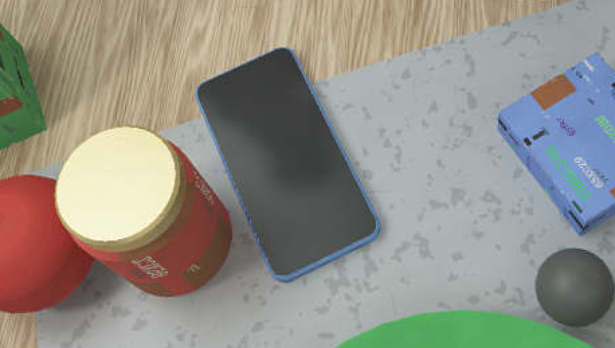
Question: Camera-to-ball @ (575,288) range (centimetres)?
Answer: Estimated at 43.9 cm.

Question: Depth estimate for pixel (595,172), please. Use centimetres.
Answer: It's roughly 47.5 cm from the lens.

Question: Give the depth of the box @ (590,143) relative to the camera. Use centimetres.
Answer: It's roughly 48.2 cm from the lens.

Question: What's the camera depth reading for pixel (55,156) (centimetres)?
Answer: 57.2 cm, roughly.

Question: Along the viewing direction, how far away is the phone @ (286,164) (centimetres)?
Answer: Around 53.1 cm.

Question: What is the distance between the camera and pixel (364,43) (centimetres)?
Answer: Roughly 56.4 cm.

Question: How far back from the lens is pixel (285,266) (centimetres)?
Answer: Roughly 50.7 cm.

